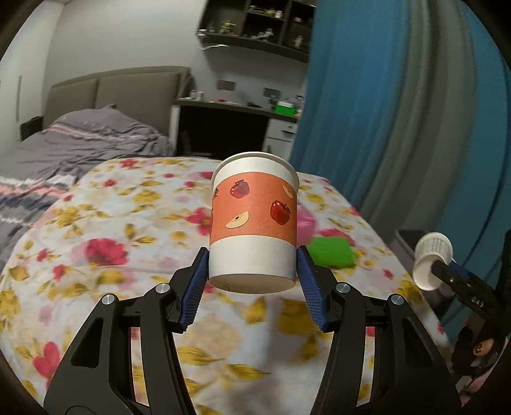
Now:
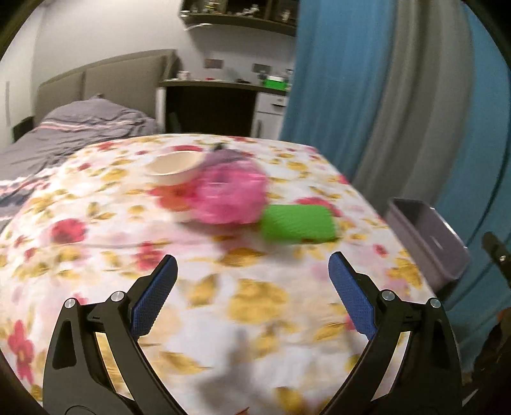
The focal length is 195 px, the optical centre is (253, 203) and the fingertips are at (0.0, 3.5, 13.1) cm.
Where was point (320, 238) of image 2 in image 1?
[342, 265]
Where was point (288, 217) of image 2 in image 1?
[320, 248]
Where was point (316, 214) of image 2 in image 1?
[338, 244]
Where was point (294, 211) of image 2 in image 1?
[322, 242]
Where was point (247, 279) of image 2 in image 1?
[289, 300]
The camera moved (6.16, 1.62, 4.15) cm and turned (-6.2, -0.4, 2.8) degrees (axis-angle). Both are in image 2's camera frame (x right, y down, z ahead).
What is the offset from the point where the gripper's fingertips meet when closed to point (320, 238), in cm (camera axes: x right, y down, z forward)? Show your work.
In image 1: (342, 265)
Lens distortion: too large to triangulate
Depth ~ 26.3 cm
Right of the camera ~ 9.5 cm
Down from the camera ~ 5.0 cm
Offset = (right, down, depth) - fingertips = (9.5, 5.0, 26.3) - (0.0, 3.5, 13.1) = (9.5, 1.5, 13.2) cm
Would the fingertips close on that exact spot? no
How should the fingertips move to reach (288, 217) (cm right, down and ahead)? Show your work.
In image 1: (320, 248)
Lens distortion: too large to triangulate
Depth ~ 25.0 cm
Right of the camera = (x - centre x) * depth / focal length = (288 - 253) * 25.0 / 195 = 4.5 cm
Down from the camera = (y - centre y) * depth / focal length = (217 - 203) * 25.0 / 195 = 1.8 cm
Offset = (right, down, depth) - fingertips = (4.5, 1.8, 25.0) - (0.0, 3.5, 13.1) = (4.5, -1.7, 11.9) cm
Would the fingertips close on that exact spot? no
